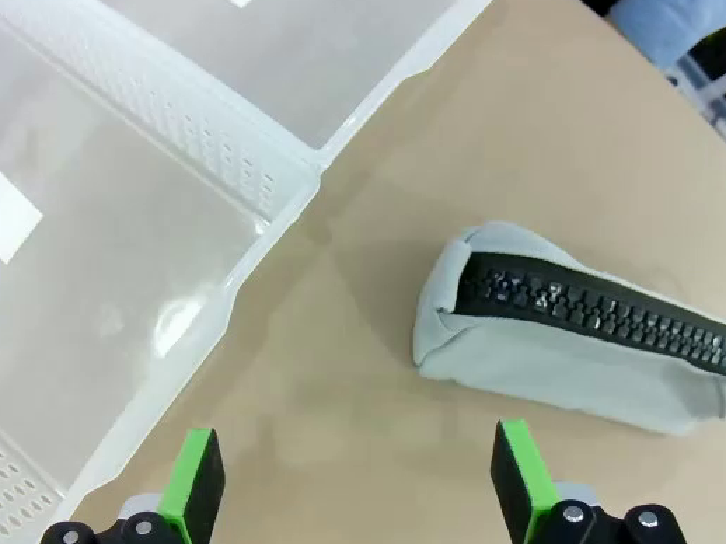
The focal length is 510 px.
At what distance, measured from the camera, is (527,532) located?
9.5 cm

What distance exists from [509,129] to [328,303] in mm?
158

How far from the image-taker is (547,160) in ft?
1.00

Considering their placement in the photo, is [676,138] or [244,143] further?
[676,138]

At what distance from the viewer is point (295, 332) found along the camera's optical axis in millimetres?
260

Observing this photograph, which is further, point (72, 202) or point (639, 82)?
point (639, 82)

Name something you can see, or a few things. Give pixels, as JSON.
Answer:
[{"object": "grey pouch", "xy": [573, 352]}]

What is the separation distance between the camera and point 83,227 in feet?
0.81

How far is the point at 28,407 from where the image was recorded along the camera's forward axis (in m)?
0.23

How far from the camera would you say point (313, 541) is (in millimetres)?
241

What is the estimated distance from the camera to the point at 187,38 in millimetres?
277

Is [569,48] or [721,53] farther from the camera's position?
[721,53]

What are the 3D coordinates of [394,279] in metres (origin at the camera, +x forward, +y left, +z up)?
(0.274, -0.017, -0.004)

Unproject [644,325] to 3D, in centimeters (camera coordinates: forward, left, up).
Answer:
(19.5, -12.1, -2.2)

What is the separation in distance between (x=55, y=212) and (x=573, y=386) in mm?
315

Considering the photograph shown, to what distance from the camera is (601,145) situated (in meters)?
0.32

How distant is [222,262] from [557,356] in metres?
0.20

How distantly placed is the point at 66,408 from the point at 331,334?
0.15 metres
